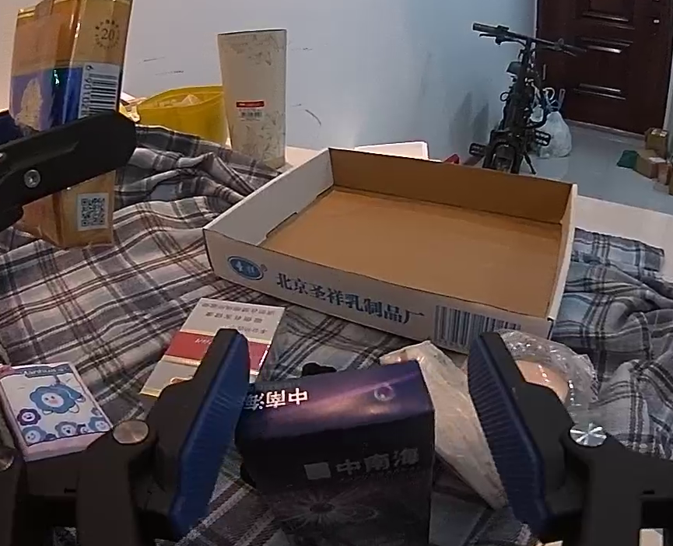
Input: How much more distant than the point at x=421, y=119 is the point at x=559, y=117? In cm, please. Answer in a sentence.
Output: That's about 70.1 cm.
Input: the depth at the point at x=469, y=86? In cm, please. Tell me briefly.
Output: About 239.8 cm from the camera.
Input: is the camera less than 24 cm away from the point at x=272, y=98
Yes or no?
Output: No.
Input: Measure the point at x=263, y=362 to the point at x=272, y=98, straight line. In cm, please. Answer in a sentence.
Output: My estimate is 36.9 cm.
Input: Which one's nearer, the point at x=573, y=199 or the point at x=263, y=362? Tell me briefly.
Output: Closer: the point at x=263, y=362
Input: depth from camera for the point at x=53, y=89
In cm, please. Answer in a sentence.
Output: The camera is 12.2 cm from the point at x=53, y=89.
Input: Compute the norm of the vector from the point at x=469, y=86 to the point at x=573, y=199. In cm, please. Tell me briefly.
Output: Approximately 234.1 cm.
